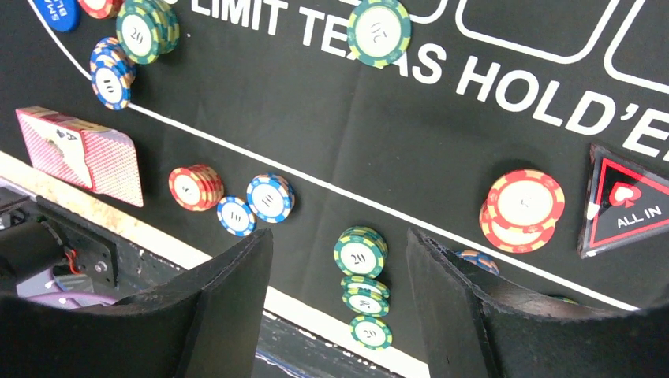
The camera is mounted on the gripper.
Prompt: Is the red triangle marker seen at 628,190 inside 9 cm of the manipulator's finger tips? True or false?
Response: False.

